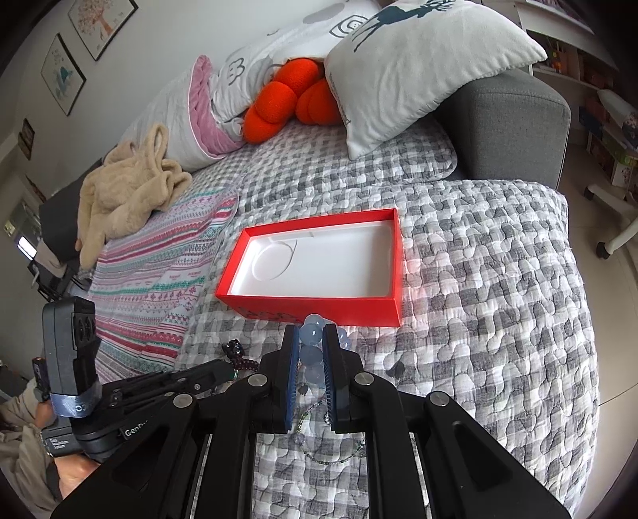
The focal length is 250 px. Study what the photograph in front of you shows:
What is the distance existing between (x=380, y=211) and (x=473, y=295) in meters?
0.119

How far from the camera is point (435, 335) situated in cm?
18.8

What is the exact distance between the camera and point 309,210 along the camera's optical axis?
0.352 meters

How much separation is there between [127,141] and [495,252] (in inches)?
55.46

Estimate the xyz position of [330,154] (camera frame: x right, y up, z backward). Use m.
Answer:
(0.039, 0.237, -0.464)

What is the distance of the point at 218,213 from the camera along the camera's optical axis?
1.664 ft

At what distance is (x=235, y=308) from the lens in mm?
262

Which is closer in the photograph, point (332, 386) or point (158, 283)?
point (332, 386)

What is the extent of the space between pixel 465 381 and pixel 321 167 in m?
0.418

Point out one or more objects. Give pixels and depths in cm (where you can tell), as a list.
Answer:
- beige fleece (128, 188): 78.3 cm
- pale blue bead bracelet (313, 339)
- striped blanket (160, 276): 53.7 cm
- orange cushion (287, 100): 56.0 cm

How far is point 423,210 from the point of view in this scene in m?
0.271

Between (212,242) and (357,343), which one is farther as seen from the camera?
(212,242)

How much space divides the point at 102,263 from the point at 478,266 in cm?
141.9

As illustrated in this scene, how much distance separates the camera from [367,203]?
1.040ft

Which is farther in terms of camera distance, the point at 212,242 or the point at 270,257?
the point at 212,242

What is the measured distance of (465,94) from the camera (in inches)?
8.51

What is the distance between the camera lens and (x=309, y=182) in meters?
0.427

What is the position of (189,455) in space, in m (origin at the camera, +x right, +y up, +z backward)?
(-0.033, -0.050, -0.045)
